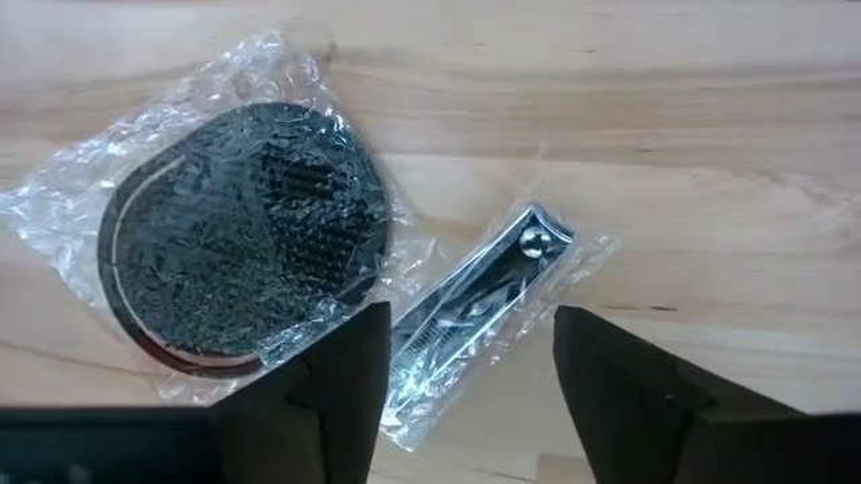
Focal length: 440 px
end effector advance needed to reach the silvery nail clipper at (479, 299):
2 centimeters
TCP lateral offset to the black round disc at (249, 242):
left by 7 centimeters
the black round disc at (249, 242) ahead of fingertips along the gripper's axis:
3 centimeters
